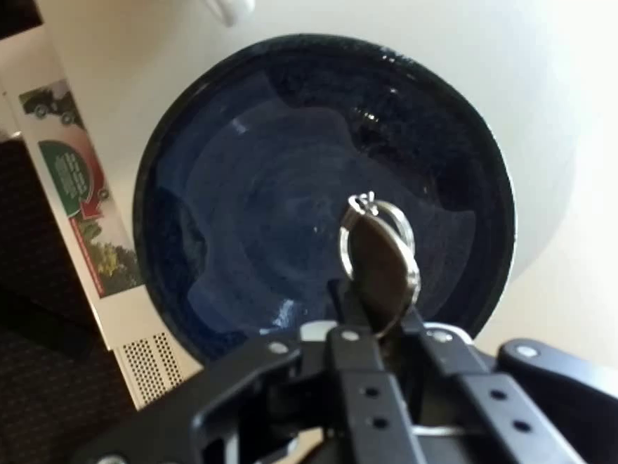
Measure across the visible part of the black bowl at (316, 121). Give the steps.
Actual size ≈ 18.0 cm
Edge pixels: (133, 210), (506, 172)
Size in pixels = √((506 - 133)² + (210 - 172)²) = 375 px
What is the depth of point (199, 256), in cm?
29.8
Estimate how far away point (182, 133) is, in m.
0.26
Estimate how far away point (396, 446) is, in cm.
8.2
